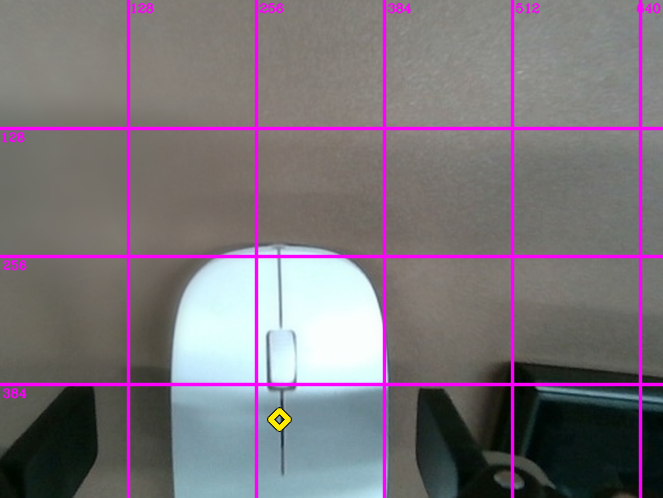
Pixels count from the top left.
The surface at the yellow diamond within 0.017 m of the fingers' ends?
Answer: no
